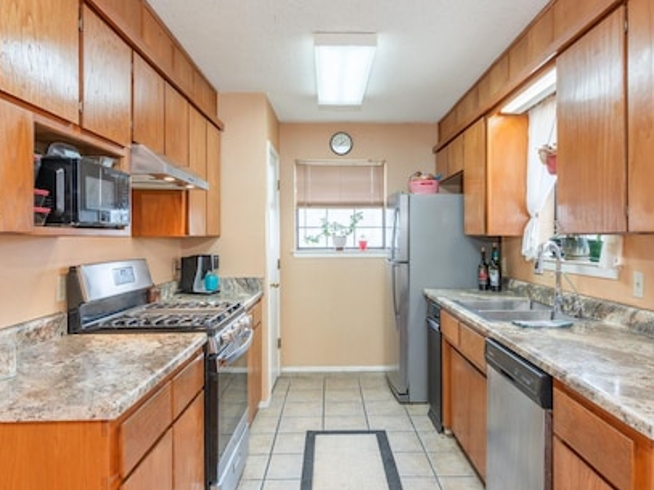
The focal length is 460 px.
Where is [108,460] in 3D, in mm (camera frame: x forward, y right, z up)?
(1254, -571, -564)

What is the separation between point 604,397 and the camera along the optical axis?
1234 mm

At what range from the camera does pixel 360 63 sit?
291 cm

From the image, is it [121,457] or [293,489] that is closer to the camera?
[121,457]

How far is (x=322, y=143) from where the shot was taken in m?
4.71

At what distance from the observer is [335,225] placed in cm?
480

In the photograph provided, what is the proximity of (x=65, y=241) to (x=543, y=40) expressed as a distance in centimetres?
249

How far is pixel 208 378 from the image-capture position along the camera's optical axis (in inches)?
85.4

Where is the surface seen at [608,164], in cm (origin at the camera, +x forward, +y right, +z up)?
(175, 110, 31)

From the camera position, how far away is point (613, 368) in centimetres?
147

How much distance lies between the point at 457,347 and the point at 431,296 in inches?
24.6

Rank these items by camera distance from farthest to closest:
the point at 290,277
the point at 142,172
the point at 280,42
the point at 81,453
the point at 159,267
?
the point at 290,277 > the point at 159,267 > the point at 280,42 > the point at 142,172 > the point at 81,453

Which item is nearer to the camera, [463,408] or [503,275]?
[463,408]

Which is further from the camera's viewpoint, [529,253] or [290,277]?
[290,277]

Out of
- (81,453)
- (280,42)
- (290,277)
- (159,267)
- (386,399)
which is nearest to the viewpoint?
(81,453)

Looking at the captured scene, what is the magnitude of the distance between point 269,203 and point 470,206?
1.64 m

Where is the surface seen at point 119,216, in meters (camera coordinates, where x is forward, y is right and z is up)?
(1.88, -0.82, 0.12)

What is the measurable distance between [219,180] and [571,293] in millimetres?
2652

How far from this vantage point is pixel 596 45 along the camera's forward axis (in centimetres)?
179

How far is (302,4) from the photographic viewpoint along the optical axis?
2.26 m

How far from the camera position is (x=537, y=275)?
10.0 feet

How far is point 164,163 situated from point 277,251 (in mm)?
2297

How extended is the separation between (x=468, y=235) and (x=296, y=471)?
2125 mm
